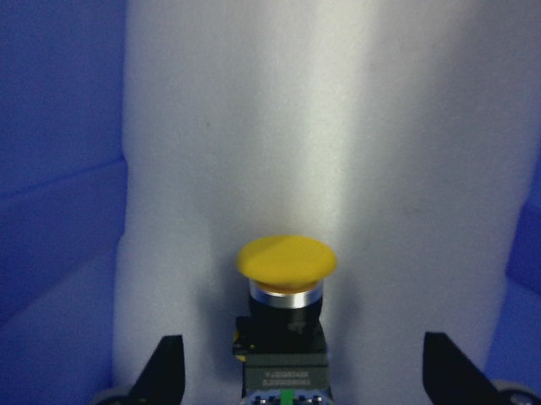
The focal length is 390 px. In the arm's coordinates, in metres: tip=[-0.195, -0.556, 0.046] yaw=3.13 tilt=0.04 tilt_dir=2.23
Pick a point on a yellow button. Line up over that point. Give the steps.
Yellow button: pixel (282, 261)
Where the gripper would land: (301, 343)
Gap right in the image: about -0.006 m
Gap up in the image: about 0.035 m
Image right, in the arm's axes = (cos(yaw), sin(yaw)) = (cos(3.13), sin(3.13)) = (-1.000, 0.012)
Image up, in the arm's axes = (-sin(yaw), cos(yaw)) = (-0.012, -1.000)
Move = gap right * image right + gap up * image up = -0.006 * (-1.000, 0.012) + 0.035 * (-0.012, -1.000) = (0.006, -0.035) m
Goal = tip + move = (-0.195, -0.556) + (0.006, -0.035) = (-0.189, -0.591) m
Length of the move = sqrt(0.006^2 + (-0.035)^2) = 0.036 m
Lined up already (within 0.02 m)? 0.036 >= 0.02, so no
